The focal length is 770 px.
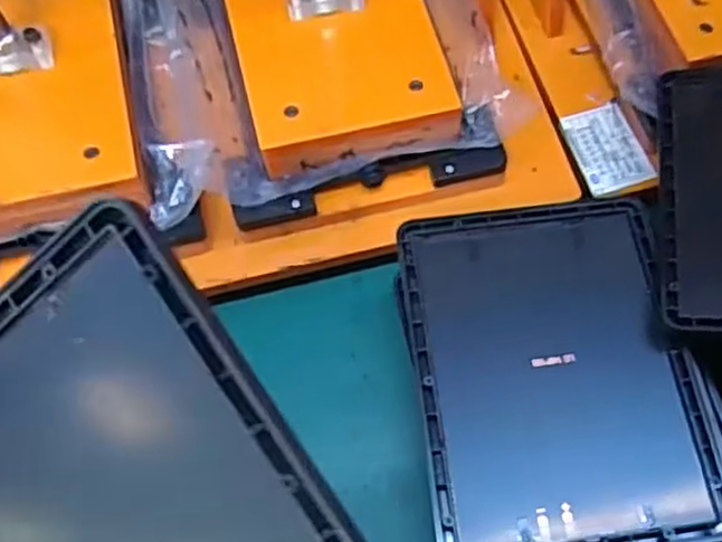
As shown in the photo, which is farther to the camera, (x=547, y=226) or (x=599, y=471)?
(x=547, y=226)

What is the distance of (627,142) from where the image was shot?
1.401ft

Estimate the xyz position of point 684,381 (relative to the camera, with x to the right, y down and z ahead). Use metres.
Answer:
(0.138, 0.047, 0.312)

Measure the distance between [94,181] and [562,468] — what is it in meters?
0.256

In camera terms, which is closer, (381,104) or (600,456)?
(600,456)

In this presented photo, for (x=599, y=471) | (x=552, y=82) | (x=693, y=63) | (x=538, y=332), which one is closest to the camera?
(x=599, y=471)

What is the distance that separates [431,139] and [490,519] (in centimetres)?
20.1

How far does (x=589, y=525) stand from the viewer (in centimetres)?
28.5

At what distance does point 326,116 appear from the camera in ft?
1.299

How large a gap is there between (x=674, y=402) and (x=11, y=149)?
1.078ft

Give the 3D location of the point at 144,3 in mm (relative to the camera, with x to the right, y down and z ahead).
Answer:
(-116, -144, 455)

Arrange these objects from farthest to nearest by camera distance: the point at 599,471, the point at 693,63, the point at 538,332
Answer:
the point at 693,63 → the point at 538,332 → the point at 599,471

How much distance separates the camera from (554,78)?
456 mm

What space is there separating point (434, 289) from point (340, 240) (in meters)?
0.094

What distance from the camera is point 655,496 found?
0.947 feet

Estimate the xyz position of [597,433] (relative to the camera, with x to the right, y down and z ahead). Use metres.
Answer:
(0.098, 0.067, 0.306)

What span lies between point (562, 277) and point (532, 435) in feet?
0.253

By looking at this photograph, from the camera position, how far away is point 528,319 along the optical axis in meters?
0.336

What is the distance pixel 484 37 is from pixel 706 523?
0.276 m

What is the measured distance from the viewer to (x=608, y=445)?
0.993 ft

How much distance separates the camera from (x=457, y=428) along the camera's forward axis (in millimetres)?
312

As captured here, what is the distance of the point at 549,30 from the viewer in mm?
470
